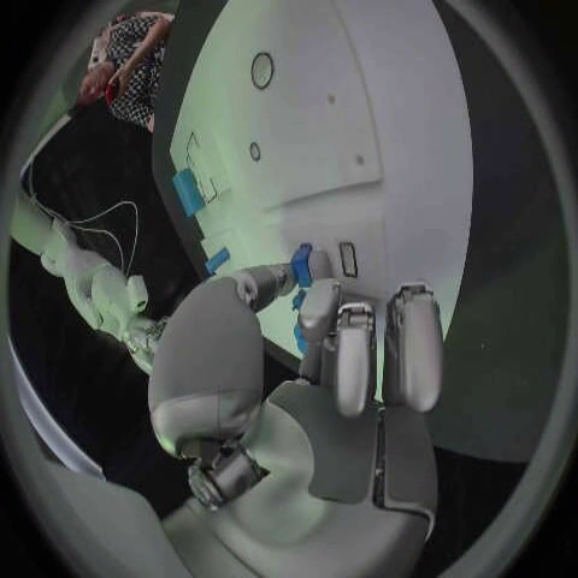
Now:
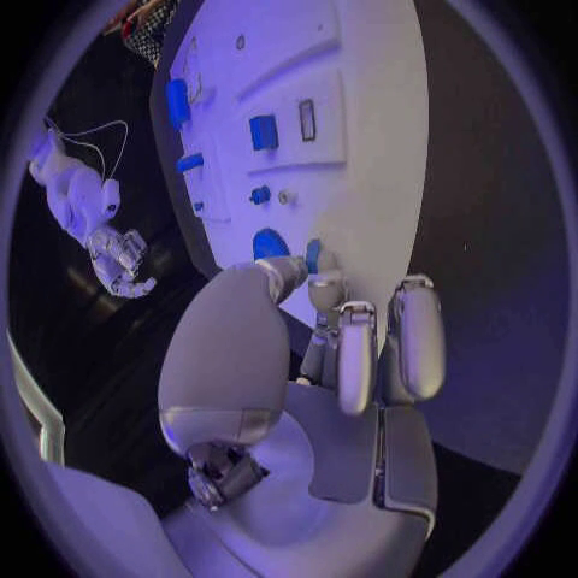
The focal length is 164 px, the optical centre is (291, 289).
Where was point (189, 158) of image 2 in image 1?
[216, 256]
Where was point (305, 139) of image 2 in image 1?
[346, 273]
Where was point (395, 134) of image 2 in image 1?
[432, 276]
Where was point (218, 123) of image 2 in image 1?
[241, 223]
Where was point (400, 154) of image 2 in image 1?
[434, 292]
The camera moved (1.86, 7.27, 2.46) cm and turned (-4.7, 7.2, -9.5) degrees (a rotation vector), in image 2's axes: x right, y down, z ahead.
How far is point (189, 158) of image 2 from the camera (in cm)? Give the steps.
Match in image 1: (216, 256)
Lens distortion: too large to triangulate
Depth by eye ~ 17.4 cm
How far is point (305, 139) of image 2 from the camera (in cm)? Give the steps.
Match in image 1: (346, 273)
Lens distortion: too large to triangulate
Depth by eye ~ 9.9 cm
